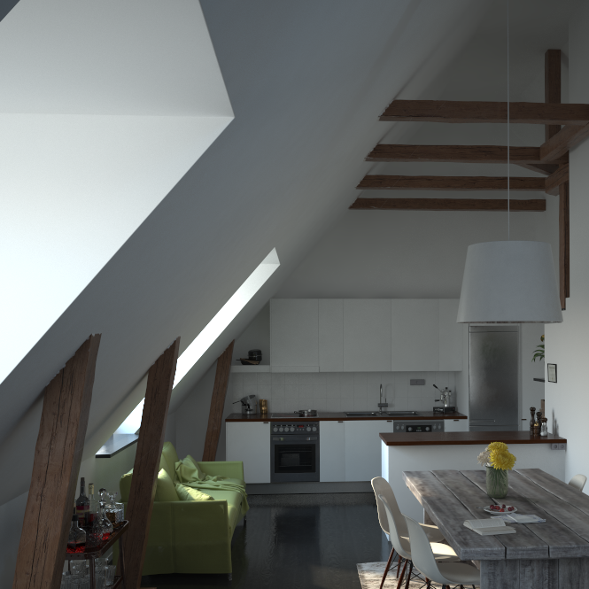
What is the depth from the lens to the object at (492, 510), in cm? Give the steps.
Edge pixels: (478, 508), (511, 509)
Actual span across the view ~ 20.0 cm
Span in pixels = sqrt((511 - 478)**2 + (509 - 508)**2) = 33 px
Focal length ~ 790 px
Depth = focal length * actual span / span in pixels = 790 * 20.0 / 33 = 478.8 cm
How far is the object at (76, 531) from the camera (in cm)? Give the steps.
Edge pixels: (75, 514), (71, 553)
Actual span across the view ~ 20.8 cm
Span in pixels = sqrt((75 - 71)**2 + (553 - 514)**2) = 39 px
Depth = focal length * actual span / span in pixels = 790 * 20.8 / 39 = 421.3 cm
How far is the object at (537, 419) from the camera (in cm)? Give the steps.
Edge pixels: (534, 407), (534, 434)
Actual span across the view ~ 26.4 cm
Span in pixels = 434 - 407 = 27 px
Depth = focal length * actual span / span in pixels = 790 * 26.4 / 27 = 772.4 cm
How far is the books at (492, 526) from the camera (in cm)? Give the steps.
Edge pixels: (464, 521), (515, 532)
Actual span across the view ~ 29.2 cm
Span in pixels = sqrt((515 - 464)**2 + (532 - 521)**2) = 52 px
Depth = focal length * actual span / span in pixels = 790 * 29.2 / 52 = 443.6 cm
